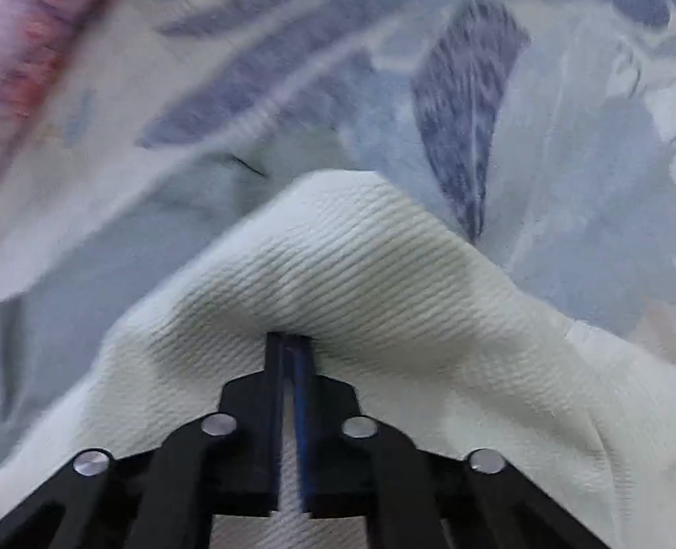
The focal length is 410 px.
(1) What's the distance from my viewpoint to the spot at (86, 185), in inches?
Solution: Roughly 12.2 inches from the viewpoint.
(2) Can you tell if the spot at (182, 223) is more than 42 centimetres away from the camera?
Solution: nope
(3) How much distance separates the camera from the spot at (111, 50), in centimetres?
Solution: I'd say 33.0 centimetres.
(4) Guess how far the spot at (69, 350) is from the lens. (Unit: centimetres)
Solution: Roughly 28.3 centimetres from the viewpoint.
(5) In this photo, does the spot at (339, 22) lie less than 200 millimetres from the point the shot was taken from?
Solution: nope
